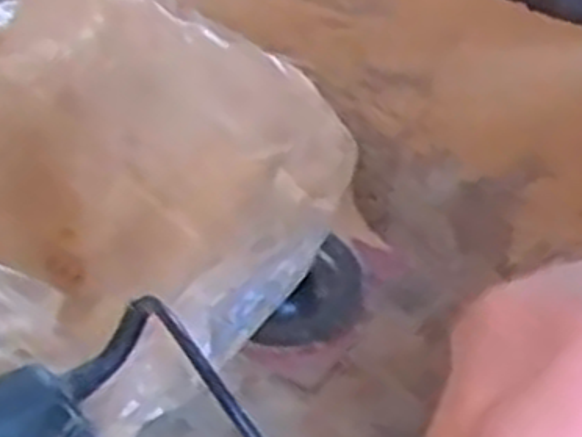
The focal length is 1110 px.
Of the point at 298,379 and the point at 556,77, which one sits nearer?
the point at 298,379

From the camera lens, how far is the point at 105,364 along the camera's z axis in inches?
19.96

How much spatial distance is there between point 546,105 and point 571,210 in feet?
0.269

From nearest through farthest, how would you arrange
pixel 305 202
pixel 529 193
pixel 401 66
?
pixel 305 202, pixel 529 193, pixel 401 66

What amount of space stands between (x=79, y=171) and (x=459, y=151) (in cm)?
22.8

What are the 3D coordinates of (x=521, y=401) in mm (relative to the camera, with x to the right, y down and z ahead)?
(48, 38, 226)

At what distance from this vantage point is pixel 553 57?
73.1 cm

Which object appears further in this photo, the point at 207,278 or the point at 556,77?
the point at 556,77

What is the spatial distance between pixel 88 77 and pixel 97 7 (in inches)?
1.49

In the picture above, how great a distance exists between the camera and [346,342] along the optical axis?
1.934ft

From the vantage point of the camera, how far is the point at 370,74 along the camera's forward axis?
720mm

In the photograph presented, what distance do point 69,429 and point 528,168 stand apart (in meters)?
0.321

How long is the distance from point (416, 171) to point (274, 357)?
6.15 inches

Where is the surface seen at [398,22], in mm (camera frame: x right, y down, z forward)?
(73, -133, 763)

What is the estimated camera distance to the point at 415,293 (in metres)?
0.613

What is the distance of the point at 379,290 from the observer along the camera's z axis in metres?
0.608

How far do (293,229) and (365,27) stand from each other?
10.45 inches

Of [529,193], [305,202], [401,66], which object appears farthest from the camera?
[401,66]

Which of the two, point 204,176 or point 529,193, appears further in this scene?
point 529,193

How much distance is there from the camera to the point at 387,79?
72.0cm

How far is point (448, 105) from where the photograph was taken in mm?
701

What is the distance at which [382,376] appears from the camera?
57.5cm

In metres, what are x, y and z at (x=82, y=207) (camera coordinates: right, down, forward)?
(-0.113, -0.006, 0.609)
